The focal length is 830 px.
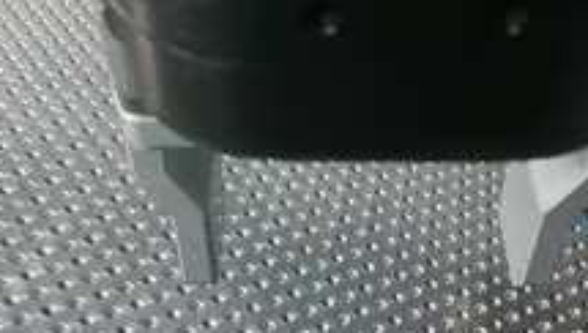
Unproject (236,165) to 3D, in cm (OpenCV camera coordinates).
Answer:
(-3.9, -0.1, 56.4)

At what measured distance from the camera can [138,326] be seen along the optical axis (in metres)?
0.431

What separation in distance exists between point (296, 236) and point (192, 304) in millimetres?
92

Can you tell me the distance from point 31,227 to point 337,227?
0.186 m

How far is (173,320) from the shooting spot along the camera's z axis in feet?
1.438

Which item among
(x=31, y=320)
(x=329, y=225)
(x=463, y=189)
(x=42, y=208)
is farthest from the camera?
(x=463, y=189)

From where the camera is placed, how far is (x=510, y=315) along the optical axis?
496 mm

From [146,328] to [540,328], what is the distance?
0.761 ft

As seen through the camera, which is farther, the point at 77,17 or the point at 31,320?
the point at 77,17

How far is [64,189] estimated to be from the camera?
0.507m

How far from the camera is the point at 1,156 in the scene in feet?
1.704

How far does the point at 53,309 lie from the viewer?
1.410ft

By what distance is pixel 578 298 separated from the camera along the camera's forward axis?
520 millimetres

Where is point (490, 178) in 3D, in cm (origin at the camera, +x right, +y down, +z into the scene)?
(14.5, 0.9, 61.1)

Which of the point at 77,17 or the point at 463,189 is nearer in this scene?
the point at 463,189

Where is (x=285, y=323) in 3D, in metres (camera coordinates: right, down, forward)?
(-0.005, 0.087, 0.453)

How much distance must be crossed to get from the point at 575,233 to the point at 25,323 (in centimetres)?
36.9

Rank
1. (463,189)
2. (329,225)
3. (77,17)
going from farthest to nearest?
(77,17) → (463,189) → (329,225)

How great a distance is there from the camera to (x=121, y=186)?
0.519 m

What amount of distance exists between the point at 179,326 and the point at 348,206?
0.527 feet

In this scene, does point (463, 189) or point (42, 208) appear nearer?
point (42, 208)

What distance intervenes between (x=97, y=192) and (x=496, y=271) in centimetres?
25.5

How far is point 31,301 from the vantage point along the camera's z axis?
16.91 inches
